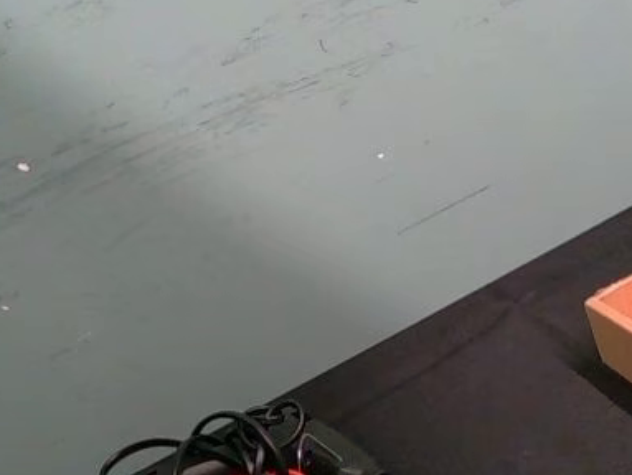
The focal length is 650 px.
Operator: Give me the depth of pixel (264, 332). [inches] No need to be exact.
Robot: Measured from the camera, pixel (264, 332) is 29 in away.
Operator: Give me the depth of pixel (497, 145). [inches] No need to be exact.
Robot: Measured from the camera, pixel (497, 145) is 29 in away.
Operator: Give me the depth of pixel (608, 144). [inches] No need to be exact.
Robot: Measured from the camera, pixel (608, 144) is 30 in away.
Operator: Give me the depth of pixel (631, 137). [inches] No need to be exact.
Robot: Measured from the camera, pixel (631, 137) is 30 in away.
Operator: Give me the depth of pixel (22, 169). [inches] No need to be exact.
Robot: Measured from the camera, pixel (22, 169) is 25 in away.
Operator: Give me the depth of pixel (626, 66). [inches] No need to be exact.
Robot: Measured from the camera, pixel (626, 66) is 29 in away.
